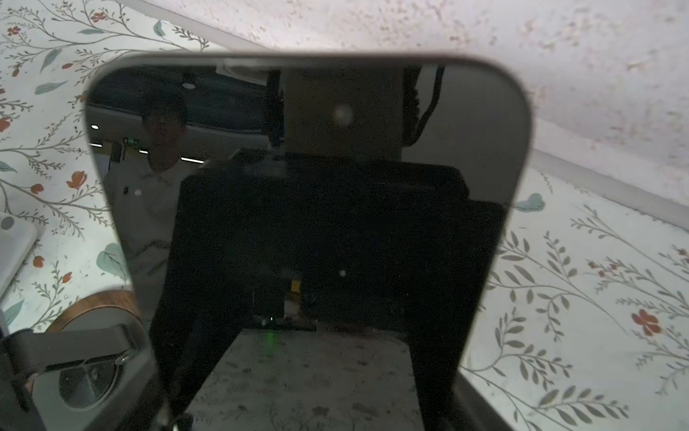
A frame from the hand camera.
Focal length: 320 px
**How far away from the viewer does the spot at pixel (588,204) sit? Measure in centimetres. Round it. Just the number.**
27

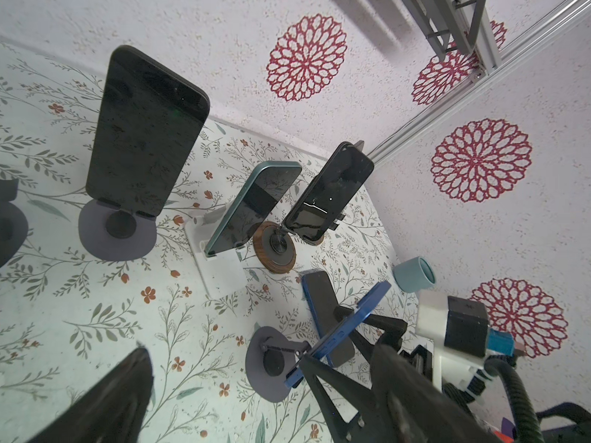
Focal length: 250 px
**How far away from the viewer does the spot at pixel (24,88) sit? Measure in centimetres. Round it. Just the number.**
27

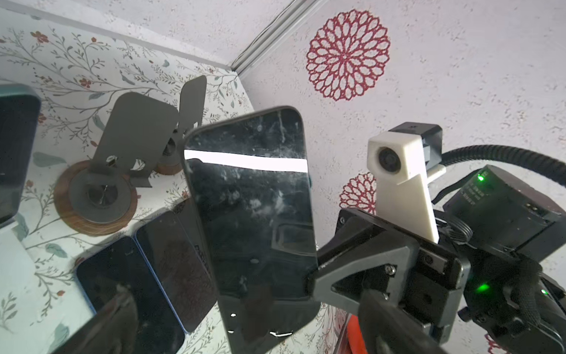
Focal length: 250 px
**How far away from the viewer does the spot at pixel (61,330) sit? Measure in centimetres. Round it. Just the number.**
22

